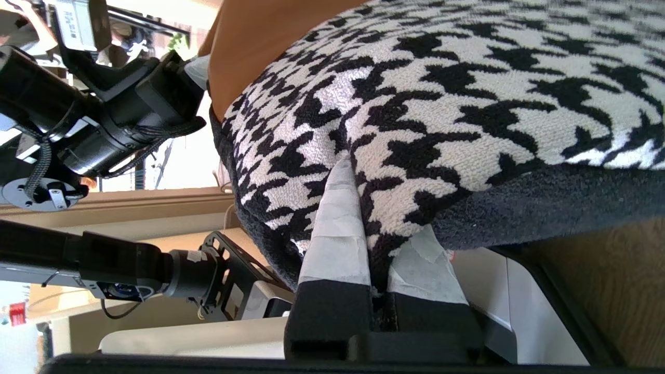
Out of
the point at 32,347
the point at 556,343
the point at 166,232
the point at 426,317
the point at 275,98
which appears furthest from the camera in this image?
the point at 166,232

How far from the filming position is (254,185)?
0.167m

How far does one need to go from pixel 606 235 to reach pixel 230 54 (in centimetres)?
62.9

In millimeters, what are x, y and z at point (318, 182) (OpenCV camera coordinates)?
(-7, -1, 150)

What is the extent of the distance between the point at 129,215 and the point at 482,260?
1410 mm

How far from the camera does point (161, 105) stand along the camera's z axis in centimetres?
30.0

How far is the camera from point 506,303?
446 mm

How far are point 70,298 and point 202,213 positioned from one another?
24.10 inches

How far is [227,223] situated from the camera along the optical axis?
162.8 centimetres

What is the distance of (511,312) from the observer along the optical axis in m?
0.441

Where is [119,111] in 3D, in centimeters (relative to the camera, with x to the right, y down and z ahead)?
(-20.2, -6.9, 31.0)

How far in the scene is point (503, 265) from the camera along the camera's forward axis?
1.457 feet

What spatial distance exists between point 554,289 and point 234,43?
45.4 cm

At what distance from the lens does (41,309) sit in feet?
3.275

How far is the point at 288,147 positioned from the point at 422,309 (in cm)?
10.2

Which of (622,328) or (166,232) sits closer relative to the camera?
(622,328)

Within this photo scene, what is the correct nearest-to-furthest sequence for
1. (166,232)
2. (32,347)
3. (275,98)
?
(275,98) → (32,347) → (166,232)

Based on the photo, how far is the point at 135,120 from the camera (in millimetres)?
312

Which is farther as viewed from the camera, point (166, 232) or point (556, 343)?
point (166, 232)

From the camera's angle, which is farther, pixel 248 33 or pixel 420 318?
pixel 248 33

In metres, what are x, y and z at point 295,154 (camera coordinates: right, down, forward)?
(-0.018, -0.014, 0.157)

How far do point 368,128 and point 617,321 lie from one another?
635 millimetres

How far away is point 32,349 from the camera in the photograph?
1.003 meters
